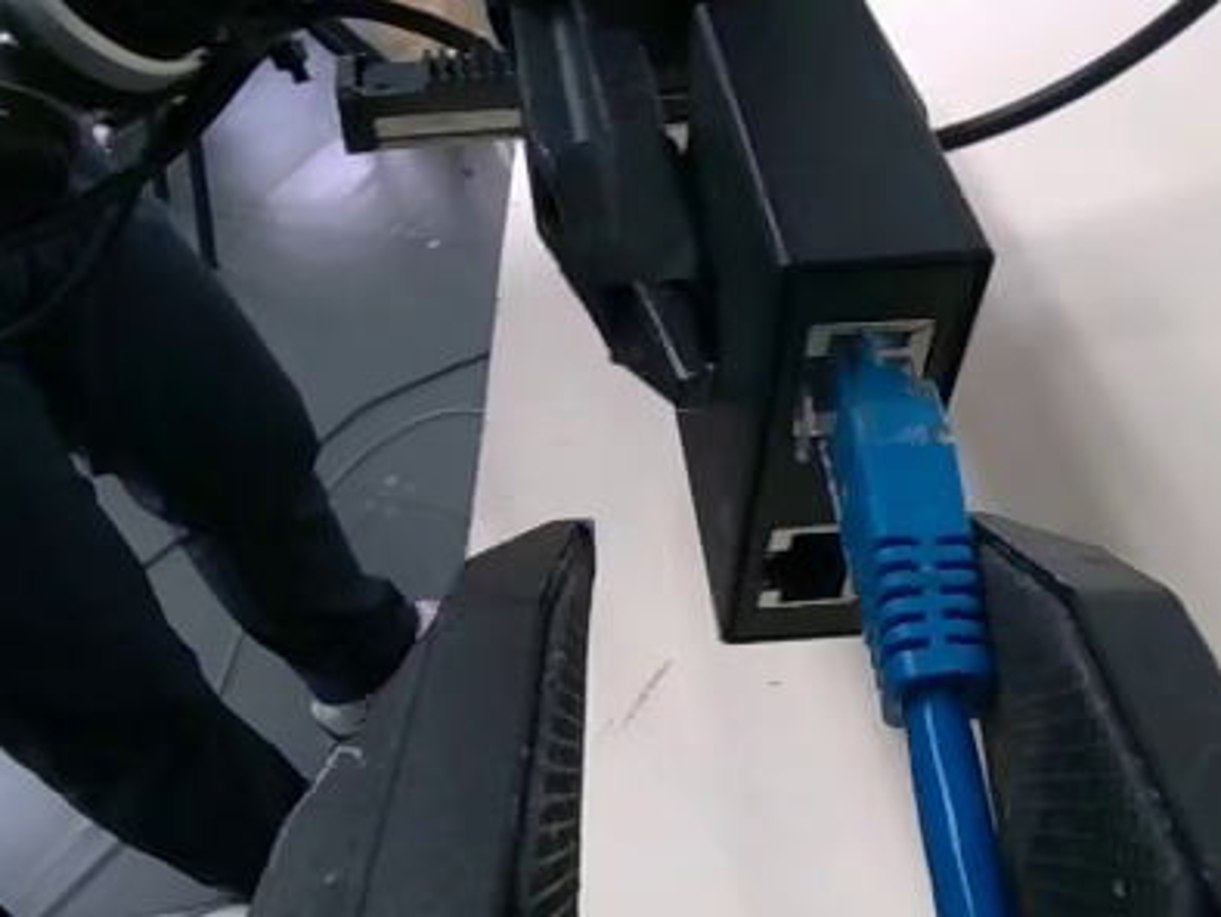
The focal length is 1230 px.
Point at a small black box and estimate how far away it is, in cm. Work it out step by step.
Position in the image: (838, 227)
Edges: (713, 315), (971, 322)
Span in pixels = √((971 − 713)² + (322 − 315)²) = 258 px
Physical span ≈ 2.6 cm
Depth = focal length × physical span / span in pixels = 1230 × 2.6 / 258 = 12.4 cm
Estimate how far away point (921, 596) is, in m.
0.093
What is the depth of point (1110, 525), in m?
0.230
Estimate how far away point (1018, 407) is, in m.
0.259
